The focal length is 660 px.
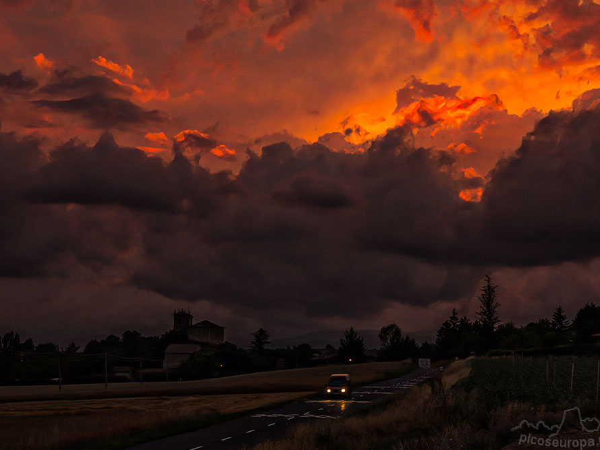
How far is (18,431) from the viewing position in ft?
130

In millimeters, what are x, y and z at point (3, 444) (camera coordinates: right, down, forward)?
(-13996, 10410, 30942)

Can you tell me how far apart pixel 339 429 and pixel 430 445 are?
332 inches

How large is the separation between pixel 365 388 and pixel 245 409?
26.8 m

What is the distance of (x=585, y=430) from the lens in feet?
66.3

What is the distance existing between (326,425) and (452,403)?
18.4 feet

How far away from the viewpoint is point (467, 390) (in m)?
36.9

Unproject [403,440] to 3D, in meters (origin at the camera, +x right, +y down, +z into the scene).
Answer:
(3.69, 7.69, 23.39)

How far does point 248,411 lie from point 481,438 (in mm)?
28295

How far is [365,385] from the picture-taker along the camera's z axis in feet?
257

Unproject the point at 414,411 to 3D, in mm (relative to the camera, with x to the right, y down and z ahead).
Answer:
(5260, 8553, 30050)

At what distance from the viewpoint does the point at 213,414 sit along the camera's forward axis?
43.2m

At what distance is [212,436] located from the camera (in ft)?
101

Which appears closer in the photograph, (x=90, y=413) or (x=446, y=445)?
(x=446, y=445)

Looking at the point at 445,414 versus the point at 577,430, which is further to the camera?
the point at 445,414

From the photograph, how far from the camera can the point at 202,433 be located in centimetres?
3274

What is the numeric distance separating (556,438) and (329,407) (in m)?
27.7

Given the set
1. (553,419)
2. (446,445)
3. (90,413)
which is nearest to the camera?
(446,445)

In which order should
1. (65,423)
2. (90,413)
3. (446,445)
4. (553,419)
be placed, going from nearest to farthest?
(446,445) → (553,419) → (65,423) → (90,413)

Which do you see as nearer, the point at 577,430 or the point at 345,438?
the point at 577,430

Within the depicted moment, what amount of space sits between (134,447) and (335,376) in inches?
1202

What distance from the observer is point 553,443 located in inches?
710

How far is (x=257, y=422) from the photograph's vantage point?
37.1 m
